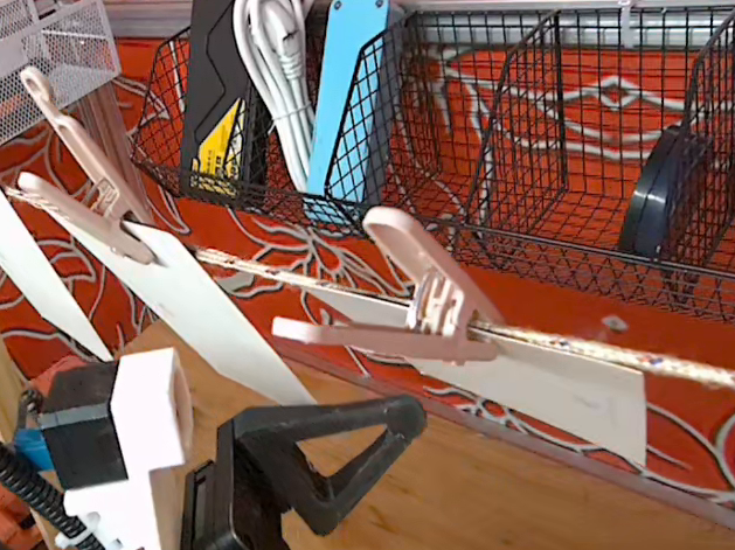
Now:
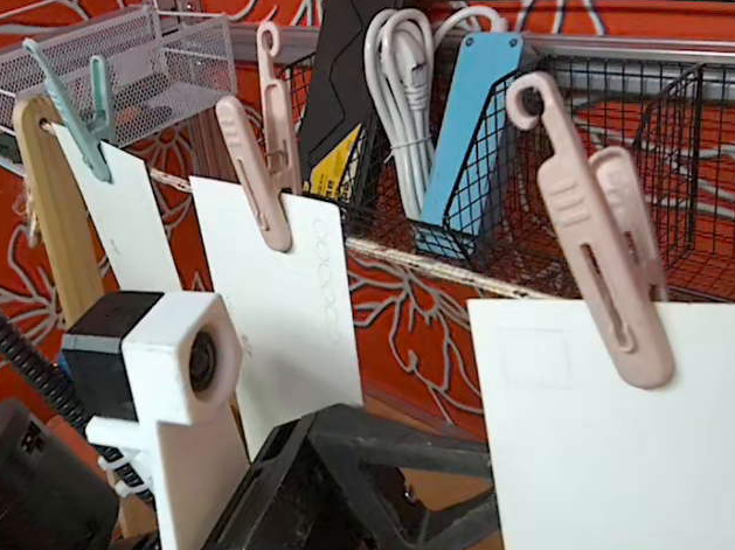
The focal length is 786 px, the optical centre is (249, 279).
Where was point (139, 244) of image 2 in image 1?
[18, 255]
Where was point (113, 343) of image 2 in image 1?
moved
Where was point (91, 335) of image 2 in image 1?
moved
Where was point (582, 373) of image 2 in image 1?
moved
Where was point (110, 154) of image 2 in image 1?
out of view
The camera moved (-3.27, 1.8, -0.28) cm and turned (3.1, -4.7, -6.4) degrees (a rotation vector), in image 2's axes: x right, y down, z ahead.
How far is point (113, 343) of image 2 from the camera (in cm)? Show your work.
Match in image 1: it moved, so can't triangulate
Depth by eye ≈ 25.7 cm
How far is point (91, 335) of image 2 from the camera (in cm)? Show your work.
Match in image 1: it moved, so can't triangulate
Depth by eye ≈ 26.5 cm
